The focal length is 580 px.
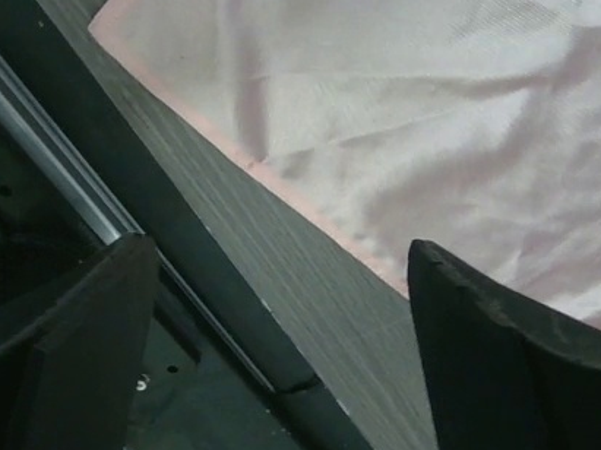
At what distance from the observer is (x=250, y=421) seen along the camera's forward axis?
38.0 centimetres

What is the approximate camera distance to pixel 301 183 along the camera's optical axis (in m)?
0.277

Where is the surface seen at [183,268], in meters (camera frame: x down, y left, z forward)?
(0.023, 0.065, 0.320)

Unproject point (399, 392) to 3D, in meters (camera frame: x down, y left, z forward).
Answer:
(0.105, -0.063, 0.372)

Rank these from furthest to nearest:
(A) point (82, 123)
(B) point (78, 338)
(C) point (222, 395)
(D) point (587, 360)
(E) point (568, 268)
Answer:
1. (C) point (222, 395)
2. (E) point (568, 268)
3. (A) point (82, 123)
4. (B) point (78, 338)
5. (D) point (587, 360)

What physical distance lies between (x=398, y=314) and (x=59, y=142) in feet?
0.666

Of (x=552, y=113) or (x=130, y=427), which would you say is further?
(x=130, y=427)

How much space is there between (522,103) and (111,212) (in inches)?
8.06

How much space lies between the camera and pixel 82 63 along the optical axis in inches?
9.37

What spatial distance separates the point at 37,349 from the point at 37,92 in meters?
0.216

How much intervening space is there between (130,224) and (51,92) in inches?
3.05

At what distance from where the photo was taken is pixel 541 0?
0.754ft

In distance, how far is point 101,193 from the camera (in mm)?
286

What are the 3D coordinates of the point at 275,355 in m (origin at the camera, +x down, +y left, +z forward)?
(0.081, 0.016, 0.364)

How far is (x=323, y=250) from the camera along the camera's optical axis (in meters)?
0.302

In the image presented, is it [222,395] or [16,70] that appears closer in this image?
[16,70]

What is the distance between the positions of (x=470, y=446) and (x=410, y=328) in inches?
9.48

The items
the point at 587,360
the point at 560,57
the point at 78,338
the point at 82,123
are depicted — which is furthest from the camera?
the point at 82,123

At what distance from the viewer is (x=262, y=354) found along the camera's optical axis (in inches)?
14.36

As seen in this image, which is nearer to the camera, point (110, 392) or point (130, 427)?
point (110, 392)

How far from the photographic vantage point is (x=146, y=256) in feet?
0.463

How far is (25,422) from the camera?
7.6cm

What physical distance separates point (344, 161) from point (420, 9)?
0.252 ft
